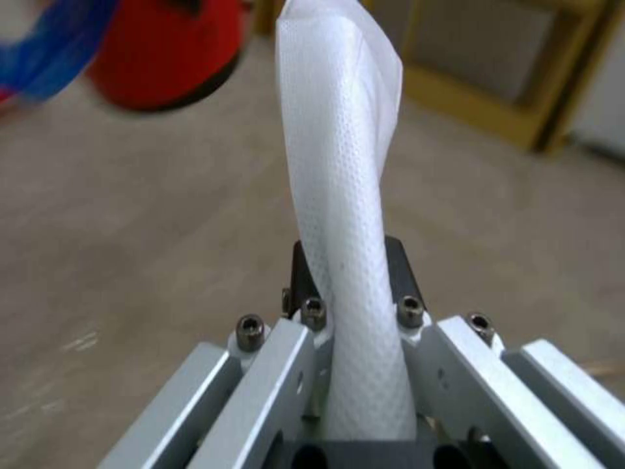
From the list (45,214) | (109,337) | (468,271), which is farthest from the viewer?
(468,271)

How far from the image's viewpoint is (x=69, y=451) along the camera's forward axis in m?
0.229

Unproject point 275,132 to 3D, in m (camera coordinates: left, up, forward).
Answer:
(0.083, 0.165, 0.705)

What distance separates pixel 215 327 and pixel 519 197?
0.787m

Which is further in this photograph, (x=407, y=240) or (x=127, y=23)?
(x=407, y=240)

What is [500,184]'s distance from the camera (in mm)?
824

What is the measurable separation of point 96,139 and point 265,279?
0.358 metres

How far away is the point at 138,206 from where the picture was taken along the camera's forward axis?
16.79 inches

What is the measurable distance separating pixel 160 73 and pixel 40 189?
25.5cm

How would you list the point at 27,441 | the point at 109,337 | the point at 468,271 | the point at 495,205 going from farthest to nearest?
the point at 495,205 → the point at 468,271 → the point at 109,337 → the point at 27,441

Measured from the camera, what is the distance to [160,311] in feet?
1.068

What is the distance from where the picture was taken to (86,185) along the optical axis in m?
0.431

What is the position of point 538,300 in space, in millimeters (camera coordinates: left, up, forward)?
(-362, -83, 505)

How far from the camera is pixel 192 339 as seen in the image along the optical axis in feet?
1.026

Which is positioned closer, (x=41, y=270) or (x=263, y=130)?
(x=41, y=270)

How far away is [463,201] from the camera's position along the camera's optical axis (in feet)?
2.295

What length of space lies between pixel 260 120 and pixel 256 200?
277mm

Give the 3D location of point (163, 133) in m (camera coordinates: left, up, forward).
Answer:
(0.274, 0.134, 0.580)

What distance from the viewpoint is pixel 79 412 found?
0.246 metres

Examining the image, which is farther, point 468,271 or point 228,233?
point 468,271

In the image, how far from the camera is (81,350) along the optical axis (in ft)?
0.914

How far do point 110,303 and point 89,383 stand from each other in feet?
0.231

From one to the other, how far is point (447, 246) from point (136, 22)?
50.3cm
